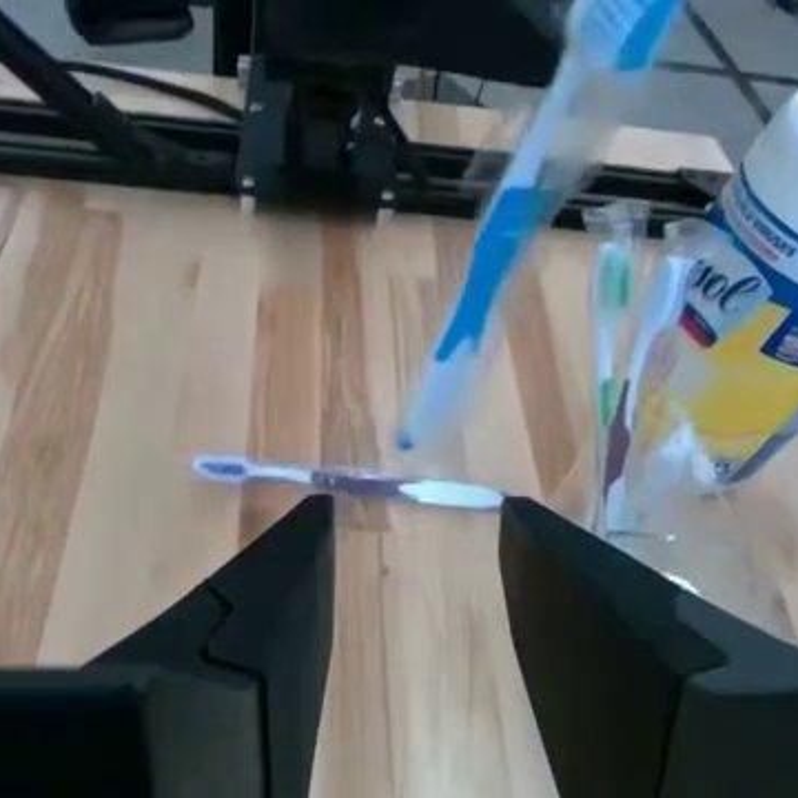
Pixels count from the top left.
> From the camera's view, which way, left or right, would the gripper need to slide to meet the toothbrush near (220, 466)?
left
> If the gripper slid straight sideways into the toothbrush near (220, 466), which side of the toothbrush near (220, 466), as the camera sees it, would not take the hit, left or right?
left
